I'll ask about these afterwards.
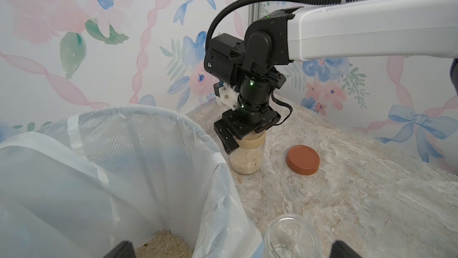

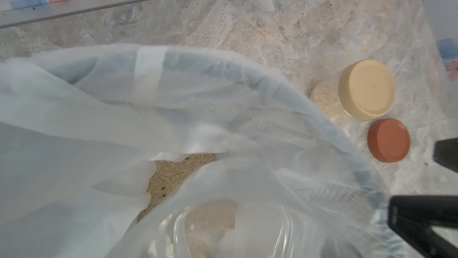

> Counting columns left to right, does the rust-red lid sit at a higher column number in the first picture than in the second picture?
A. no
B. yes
A. no
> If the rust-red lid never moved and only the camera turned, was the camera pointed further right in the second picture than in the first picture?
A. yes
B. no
B. no
